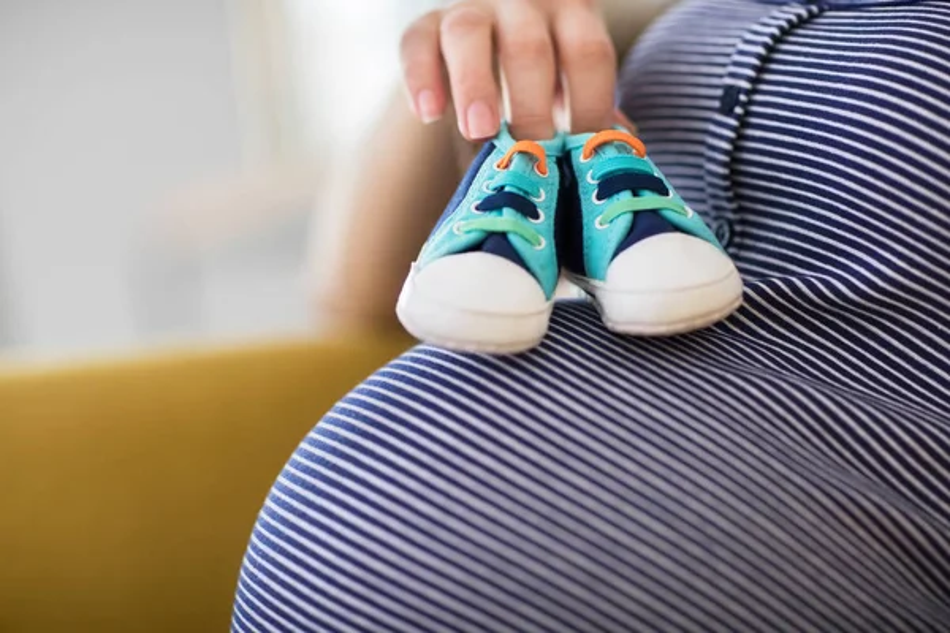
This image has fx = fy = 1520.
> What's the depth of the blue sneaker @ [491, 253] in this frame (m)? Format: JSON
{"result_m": 0.529}
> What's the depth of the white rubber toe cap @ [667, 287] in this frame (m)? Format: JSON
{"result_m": 0.523}
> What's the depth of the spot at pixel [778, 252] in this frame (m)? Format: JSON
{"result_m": 0.622}
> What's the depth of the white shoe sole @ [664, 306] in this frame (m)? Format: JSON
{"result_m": 0.524}
